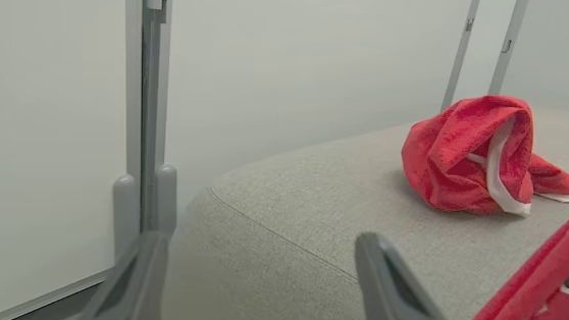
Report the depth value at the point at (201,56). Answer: 81.4 centimetres
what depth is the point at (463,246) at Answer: 43.2 centimetres
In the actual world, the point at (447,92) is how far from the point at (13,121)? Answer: 127.1 centimetres
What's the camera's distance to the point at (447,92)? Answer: 156.5 centimetres
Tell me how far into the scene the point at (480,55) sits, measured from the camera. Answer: 149.9 centimetres
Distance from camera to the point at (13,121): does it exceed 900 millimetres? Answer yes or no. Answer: no
